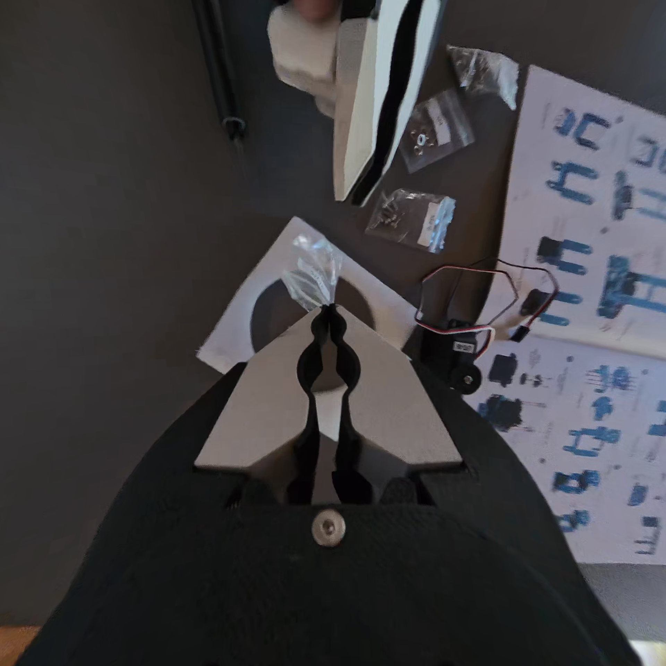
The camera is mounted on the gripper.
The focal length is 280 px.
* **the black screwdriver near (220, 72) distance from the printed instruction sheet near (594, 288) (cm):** 32.0
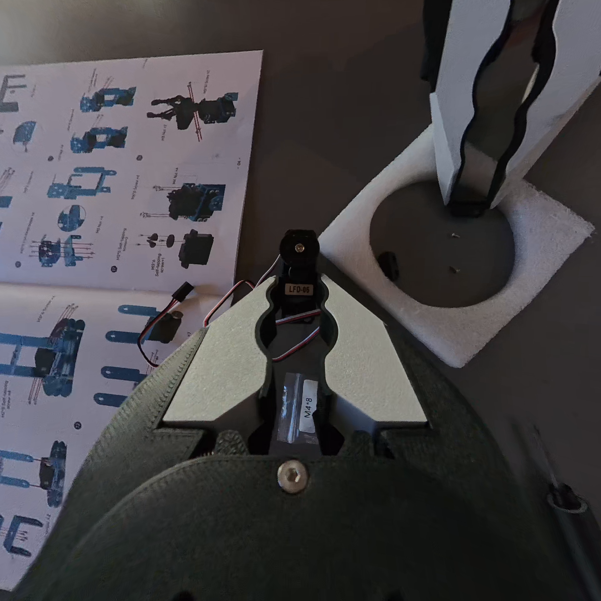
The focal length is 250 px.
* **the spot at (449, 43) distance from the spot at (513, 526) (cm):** 19.4
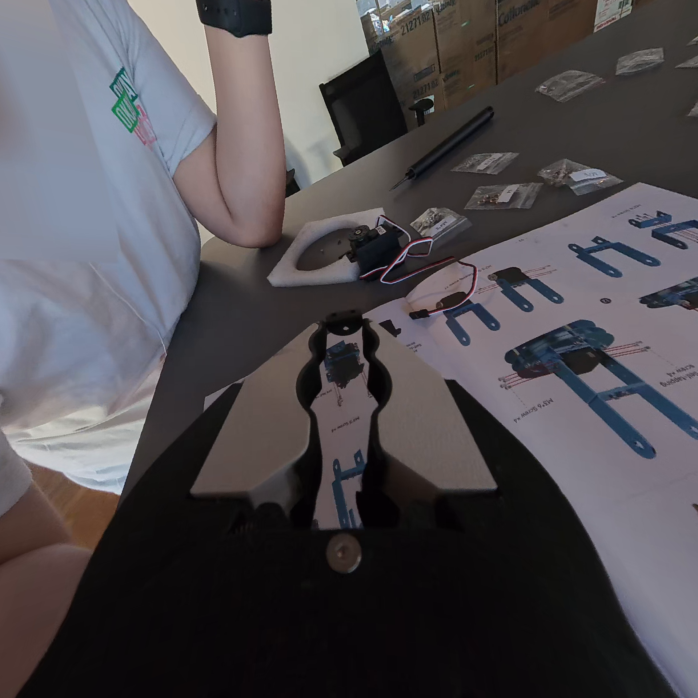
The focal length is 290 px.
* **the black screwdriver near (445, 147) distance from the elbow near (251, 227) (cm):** 28.1
